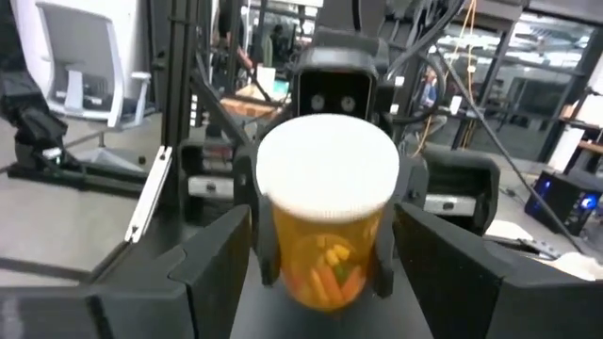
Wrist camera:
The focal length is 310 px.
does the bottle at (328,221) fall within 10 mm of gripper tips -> No
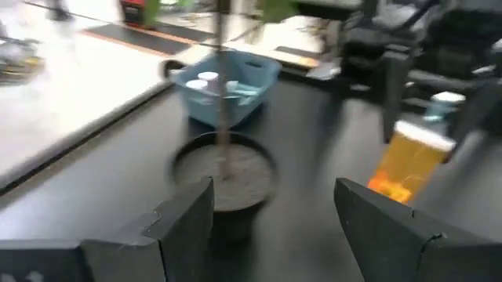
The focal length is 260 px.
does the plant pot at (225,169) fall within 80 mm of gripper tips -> No
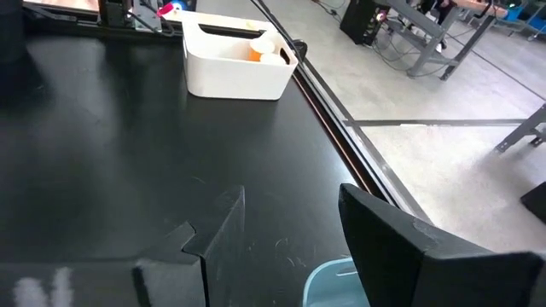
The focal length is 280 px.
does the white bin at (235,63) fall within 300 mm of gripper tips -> No
